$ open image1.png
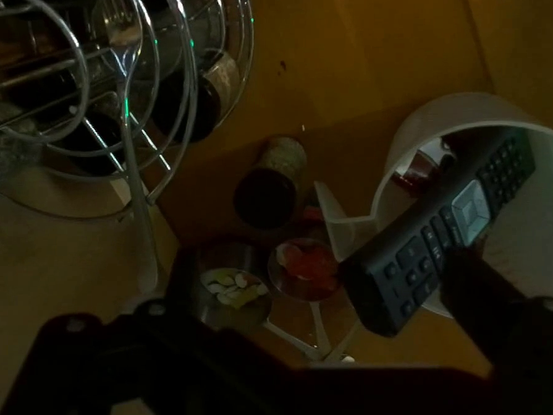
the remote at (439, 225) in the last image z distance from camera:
27.6cm
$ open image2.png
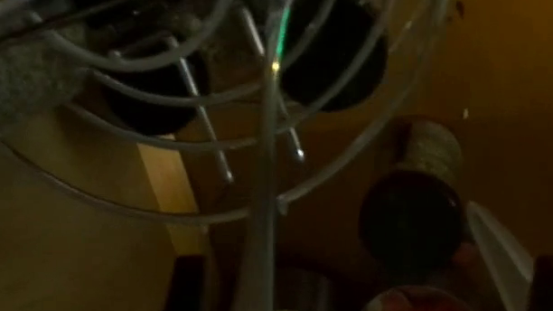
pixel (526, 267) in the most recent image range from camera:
26.7cm
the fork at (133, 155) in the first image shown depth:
23.3cm
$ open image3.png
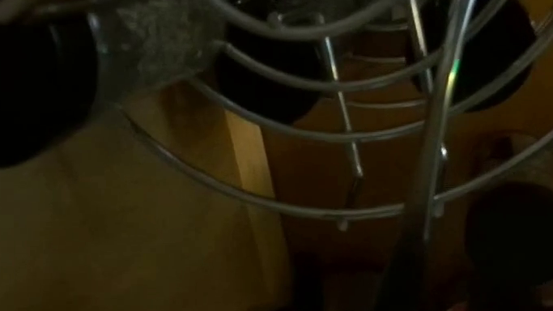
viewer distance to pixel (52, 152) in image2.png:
29.0cm
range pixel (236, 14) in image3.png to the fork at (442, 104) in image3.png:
5.8cm
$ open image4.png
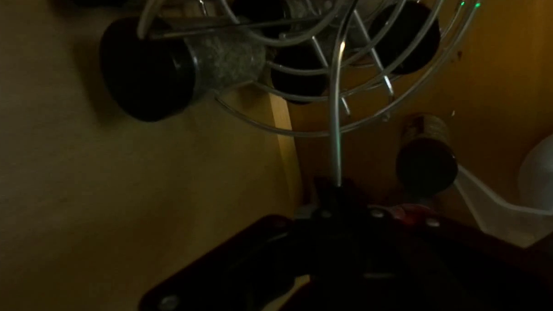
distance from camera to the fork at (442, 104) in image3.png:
15.5cm
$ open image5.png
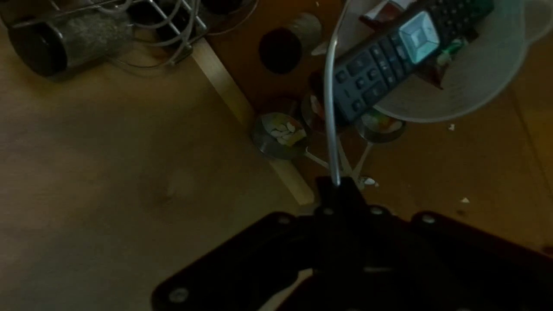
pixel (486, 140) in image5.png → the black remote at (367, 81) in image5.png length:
23.1cm
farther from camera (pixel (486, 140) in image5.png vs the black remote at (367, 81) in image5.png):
pixel (486, 140) in image5.png
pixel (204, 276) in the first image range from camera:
45.6cm
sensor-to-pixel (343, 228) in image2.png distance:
39.6cm
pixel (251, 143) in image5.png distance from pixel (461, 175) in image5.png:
29.3cm
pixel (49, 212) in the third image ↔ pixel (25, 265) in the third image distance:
2.0cm
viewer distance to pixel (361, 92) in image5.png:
25.2cm
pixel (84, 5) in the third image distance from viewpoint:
11.9cm
